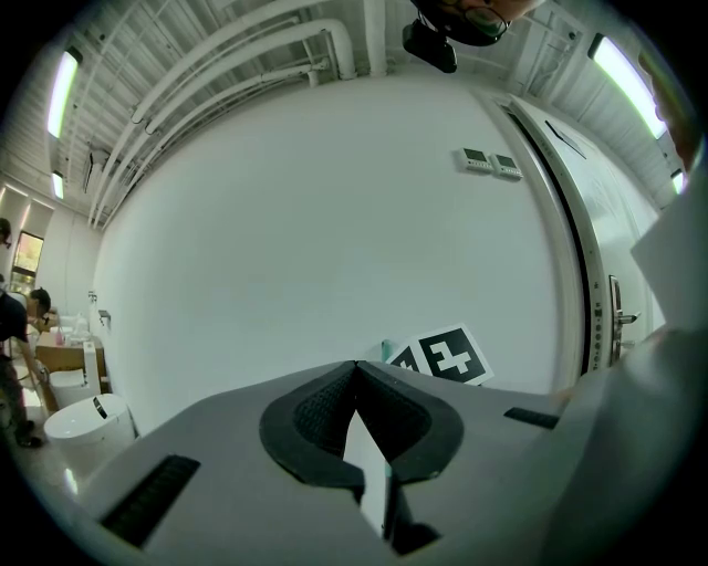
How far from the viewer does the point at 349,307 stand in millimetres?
331

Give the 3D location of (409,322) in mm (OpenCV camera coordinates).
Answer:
(109, 78, 309)

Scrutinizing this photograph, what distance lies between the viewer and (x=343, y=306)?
0.33 m

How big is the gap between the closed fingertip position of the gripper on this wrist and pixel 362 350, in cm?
21.6

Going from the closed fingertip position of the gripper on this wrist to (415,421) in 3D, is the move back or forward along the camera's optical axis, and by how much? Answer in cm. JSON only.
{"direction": "back", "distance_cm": 5.4}

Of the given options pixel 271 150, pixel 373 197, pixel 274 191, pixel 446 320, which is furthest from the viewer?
pixel 271 150

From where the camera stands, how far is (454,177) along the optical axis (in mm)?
359

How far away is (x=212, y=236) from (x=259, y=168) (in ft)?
0.91

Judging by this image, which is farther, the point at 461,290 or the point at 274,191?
the point at 274,191

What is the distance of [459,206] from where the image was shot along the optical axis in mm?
342

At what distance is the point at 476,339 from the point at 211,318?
649 mm

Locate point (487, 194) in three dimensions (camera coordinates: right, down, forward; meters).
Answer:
(0.350, -0.231, 0.339)

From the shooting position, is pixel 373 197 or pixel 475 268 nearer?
pixel 475 268

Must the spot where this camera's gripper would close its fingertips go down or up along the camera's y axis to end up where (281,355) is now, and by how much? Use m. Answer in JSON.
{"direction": "down", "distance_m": 0.107}

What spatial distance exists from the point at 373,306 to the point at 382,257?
0.10m

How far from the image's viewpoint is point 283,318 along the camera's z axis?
346 millimetres

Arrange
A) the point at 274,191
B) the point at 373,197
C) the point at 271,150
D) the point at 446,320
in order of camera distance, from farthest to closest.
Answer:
the point at 271,150 > the point at 274,191 > the point at 373,197 > the point at 446,320

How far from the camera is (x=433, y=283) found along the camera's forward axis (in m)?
0.32

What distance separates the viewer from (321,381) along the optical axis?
0.08m

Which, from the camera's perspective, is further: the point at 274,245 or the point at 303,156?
the point at 303,156

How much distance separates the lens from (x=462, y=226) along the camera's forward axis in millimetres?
331

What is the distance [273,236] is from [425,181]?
0.41 m

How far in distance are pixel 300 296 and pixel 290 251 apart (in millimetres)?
113

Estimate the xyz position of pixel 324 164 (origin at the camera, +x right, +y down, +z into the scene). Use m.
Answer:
(-0.083, -0.342, 0.422)

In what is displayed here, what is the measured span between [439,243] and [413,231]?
0.06 m

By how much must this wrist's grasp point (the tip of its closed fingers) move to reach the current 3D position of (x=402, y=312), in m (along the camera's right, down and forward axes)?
(0.087, 0.006, 0.205)

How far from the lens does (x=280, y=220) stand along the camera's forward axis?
0.40 m
